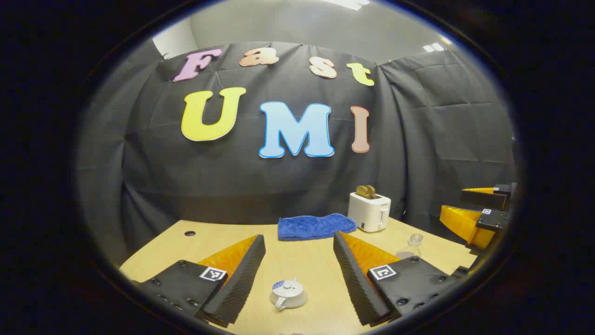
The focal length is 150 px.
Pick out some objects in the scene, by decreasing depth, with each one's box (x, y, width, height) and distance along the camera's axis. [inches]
brown letter I: [350, 106, 20, 47]; 32.6 in
blue letter M: [259, 101, 75, 57]; 27.3 in
blue towel: [278, 214, 79, 27]; 25.8 in
white toaster: [347, 192, 44, 40]; 23.1 in
yellow letter U: [181, 87, 65, 54]; 22.7 in

